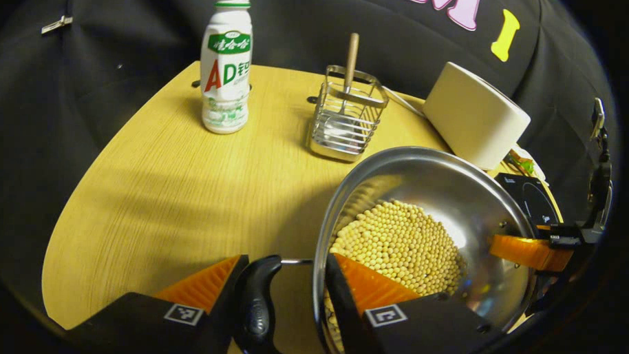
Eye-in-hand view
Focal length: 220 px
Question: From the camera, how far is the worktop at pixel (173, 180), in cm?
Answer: 19.5

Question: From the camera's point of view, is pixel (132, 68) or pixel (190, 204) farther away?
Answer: pixel (132, 68)

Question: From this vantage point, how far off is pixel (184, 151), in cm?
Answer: 22.7

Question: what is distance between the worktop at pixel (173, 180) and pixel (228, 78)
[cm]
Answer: 13.9

